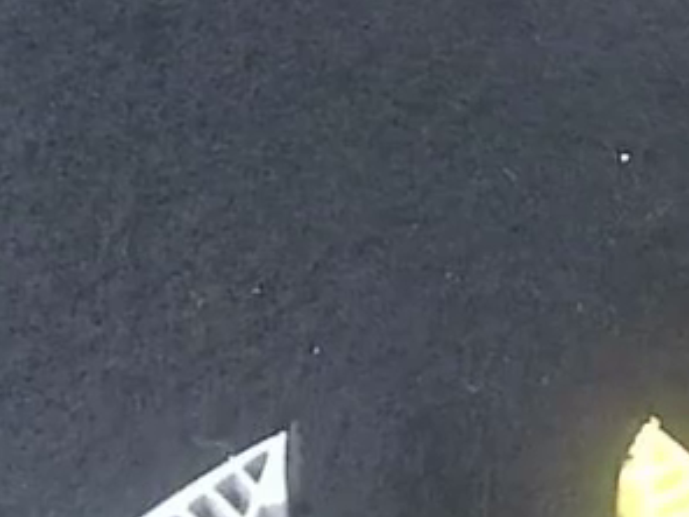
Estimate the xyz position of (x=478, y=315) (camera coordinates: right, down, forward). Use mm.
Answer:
(28, 12, 216)

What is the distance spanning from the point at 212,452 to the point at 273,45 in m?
0.103

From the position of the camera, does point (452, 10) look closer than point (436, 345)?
No

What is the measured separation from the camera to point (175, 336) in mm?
208

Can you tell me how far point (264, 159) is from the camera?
233 mm

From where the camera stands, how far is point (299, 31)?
0.255 meters

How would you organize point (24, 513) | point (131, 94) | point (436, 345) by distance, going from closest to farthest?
point (24, 513) < point (436, 345) < point (131, 94)

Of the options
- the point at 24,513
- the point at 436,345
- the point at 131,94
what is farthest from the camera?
the point at 131,94

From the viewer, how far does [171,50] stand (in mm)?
249

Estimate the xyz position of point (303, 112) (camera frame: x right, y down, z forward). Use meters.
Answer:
(-0.009, -0.033, 0.242)

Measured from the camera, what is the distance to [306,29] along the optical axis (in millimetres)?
256

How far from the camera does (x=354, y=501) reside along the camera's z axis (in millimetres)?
192

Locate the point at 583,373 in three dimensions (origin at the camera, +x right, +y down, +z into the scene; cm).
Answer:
(4.8, 2.3, 21.1)

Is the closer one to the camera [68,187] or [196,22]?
[68,187]

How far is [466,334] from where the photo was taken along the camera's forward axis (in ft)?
0.700

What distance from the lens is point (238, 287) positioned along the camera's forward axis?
21.5cm

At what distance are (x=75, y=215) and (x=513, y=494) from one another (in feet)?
0.343

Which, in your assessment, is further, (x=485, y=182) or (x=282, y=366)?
(x=485, y=182)

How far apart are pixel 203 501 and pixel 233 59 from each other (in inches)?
6.18

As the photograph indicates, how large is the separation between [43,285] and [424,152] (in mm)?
86

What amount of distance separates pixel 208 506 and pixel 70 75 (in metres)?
0.156

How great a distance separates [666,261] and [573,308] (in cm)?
2.6

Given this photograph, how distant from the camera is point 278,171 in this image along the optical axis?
23.2 centimetres
